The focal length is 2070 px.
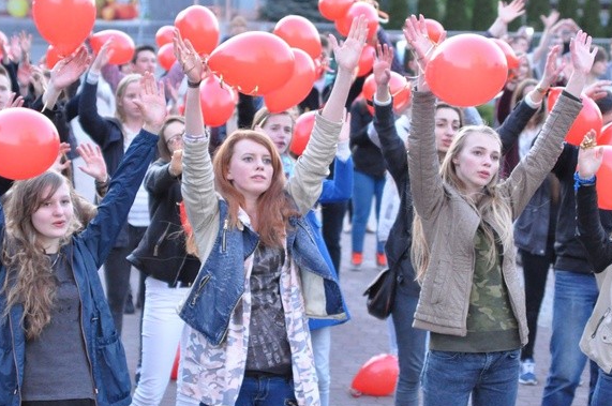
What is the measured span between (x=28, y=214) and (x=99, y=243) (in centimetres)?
33

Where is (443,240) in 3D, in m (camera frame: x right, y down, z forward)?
(0.57, 0.16, 8.70)

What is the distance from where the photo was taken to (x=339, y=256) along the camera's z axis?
62.3 feet

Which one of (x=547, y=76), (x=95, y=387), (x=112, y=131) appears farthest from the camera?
(x=112, y=131)

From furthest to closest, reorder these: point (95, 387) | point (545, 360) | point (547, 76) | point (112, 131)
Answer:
1. point (545, 360)
2. point (112, 131)
3. point (547, 76)
4. point (95, 387)

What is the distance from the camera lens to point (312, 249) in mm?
8358

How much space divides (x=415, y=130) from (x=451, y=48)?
1.19ft

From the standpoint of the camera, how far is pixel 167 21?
46.3 m

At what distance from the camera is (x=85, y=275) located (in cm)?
818

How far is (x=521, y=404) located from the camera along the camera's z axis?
14036 millimetres

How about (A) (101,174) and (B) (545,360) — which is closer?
(A) (101,174)

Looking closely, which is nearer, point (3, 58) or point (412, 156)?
point (412, 156)

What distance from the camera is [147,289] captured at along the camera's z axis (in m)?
11.0

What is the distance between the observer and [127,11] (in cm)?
4792

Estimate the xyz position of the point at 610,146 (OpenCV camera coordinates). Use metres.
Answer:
(1.47, -0.28, 10.06)

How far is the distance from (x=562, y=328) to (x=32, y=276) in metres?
4.04

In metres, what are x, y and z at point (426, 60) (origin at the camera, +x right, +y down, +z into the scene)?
(0.49, -0.59, 8.52)

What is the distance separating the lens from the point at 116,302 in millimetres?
13454

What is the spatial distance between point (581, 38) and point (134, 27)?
36.3 meters

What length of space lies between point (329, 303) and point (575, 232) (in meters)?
3.17

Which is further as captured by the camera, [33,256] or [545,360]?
[545,360]

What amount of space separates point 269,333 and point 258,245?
1.19 ft

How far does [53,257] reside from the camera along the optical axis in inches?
324
